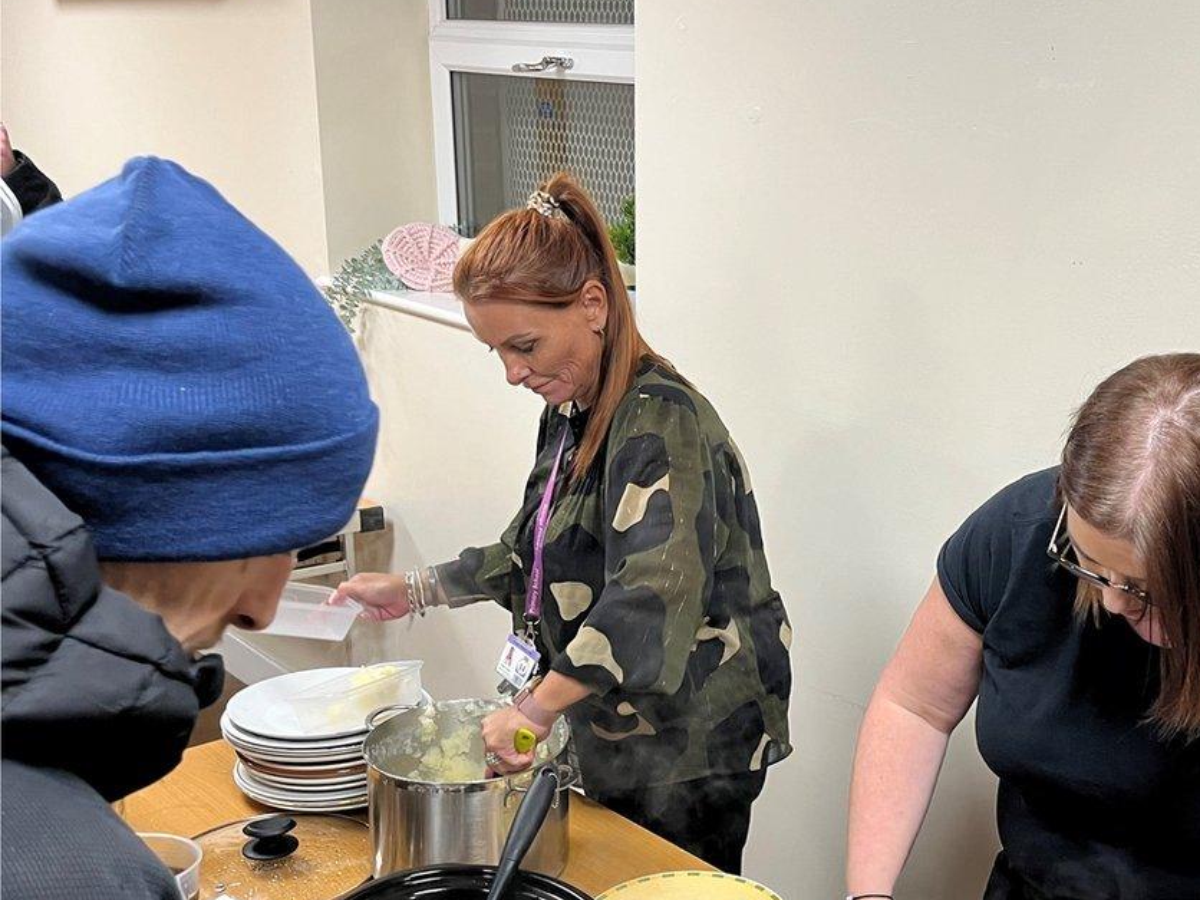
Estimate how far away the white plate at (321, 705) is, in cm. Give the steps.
Endpoints: (223, 712), (422, 694)
Real size ≈ 29.2 cm
Size in the image = √((422 - 223)² + (712 - 694)²) = 200 px
Focal length ≈ 1290 px
Distance = focal length · real size / size in the image = 1290 · 29.2 / 200 = 188.3 cm
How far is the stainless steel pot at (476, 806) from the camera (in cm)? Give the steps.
Endpoints: (367, 788), (570, 788)
Real size ≈ 23.5 cm
Size in the image = 570 - 367 = 203 px
Distance = focal length · real size / size in the image = 1290 · 23.5 / 203 = 149.3 cm
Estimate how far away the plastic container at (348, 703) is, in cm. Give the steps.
Endpoints: (292, 707), (421, 688)
Real size ≈ 19.6 cm
Size in the image = √((421 - 292)² + (707 - 688)²) = 130 px
Distance = focal length · real size / size in the image = 1290 · 19.6 / 130 = 194.5 cm
